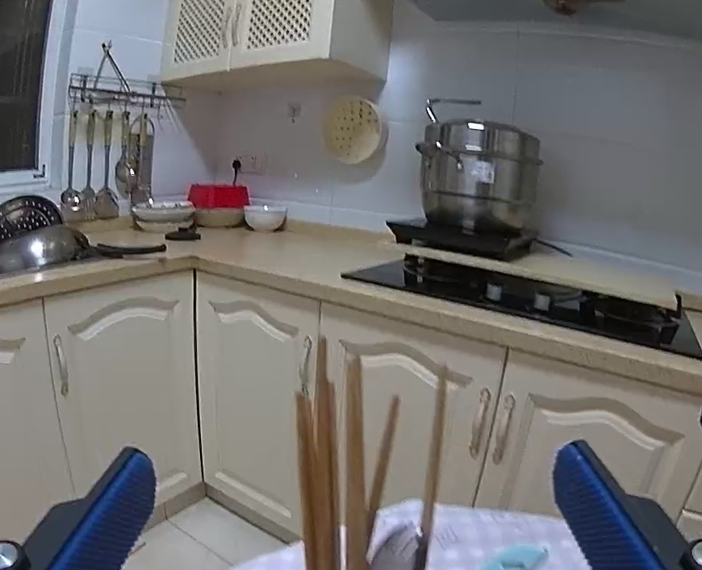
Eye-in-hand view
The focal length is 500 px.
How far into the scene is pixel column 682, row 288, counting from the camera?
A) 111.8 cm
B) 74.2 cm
A)
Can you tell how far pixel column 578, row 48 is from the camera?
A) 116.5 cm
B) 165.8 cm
A)
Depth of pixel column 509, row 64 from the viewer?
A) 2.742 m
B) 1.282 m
B)
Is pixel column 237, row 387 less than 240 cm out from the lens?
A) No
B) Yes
B)
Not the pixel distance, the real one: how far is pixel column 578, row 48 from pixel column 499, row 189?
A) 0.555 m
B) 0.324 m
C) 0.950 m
A)
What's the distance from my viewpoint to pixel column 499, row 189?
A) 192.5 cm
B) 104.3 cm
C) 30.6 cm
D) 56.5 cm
B)
